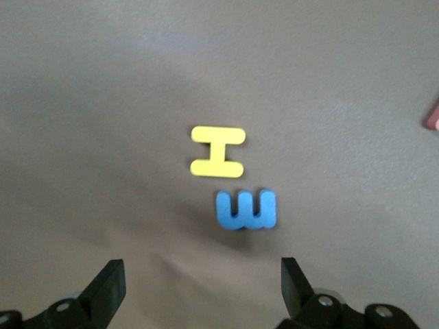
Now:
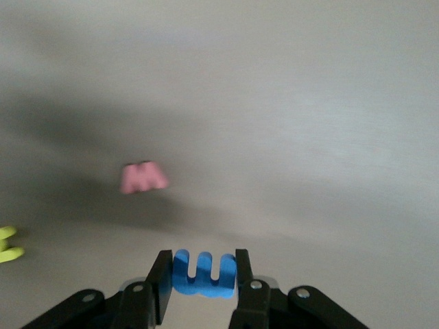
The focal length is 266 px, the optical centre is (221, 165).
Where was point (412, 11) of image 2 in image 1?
out of view
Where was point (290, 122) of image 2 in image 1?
out of view
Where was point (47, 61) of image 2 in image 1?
out of view
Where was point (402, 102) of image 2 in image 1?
out of view
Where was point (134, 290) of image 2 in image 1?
on the gripper
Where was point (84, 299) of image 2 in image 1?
on the gripper
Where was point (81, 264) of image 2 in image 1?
[313, 211]
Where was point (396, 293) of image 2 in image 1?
out of view
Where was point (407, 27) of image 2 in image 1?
out of view
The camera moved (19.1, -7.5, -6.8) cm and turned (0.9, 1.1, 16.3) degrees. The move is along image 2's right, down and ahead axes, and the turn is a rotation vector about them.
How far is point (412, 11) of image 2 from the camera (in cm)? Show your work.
Match in image 1: out of view, so can't triangulate
Estimated depth ≈ 21.3 cm
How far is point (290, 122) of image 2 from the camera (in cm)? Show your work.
Match in image 1: out of view, so can't triangulate
Estimated depth ≈ 22.5 cm
